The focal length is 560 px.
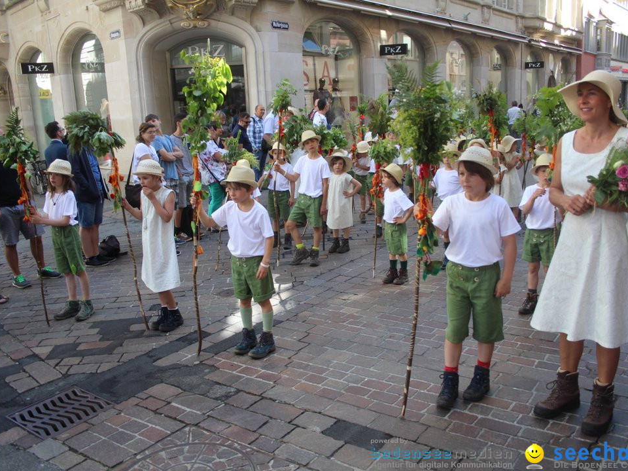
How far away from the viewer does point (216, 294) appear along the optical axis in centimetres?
727

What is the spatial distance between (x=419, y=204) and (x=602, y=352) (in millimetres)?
1565

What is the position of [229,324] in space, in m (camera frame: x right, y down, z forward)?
(-0.93, 0.98, 6.18)

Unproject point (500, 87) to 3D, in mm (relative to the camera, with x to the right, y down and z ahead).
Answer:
(9159, -7290, 27154)

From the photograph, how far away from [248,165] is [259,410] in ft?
8.88

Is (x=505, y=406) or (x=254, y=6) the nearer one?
(x=505, y=406)

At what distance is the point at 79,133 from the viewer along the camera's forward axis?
6.23 meters

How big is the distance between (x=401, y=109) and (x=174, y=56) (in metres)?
13.7

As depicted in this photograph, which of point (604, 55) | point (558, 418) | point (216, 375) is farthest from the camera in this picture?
point (604, 55)

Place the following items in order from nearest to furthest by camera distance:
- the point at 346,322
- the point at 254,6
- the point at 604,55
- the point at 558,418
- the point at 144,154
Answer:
the point at 558,418, the point at 346,322, the point at 144,154, the point at 254,6, the point at 604,55

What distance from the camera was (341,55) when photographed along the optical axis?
708 inches

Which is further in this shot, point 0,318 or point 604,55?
point 604,55

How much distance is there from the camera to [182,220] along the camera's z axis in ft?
34.9

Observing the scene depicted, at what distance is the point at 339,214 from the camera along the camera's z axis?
866cm

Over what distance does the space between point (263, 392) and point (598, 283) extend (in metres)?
2.65

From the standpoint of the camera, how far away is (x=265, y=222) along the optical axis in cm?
518

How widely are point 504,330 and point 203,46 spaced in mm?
13196

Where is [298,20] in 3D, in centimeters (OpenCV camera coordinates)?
(-42, -593, 1533)

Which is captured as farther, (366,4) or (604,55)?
(604,55)

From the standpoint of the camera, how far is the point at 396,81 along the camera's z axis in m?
3.96

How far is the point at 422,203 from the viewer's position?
404 cm

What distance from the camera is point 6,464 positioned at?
387 centimetres

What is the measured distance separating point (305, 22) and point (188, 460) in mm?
14071
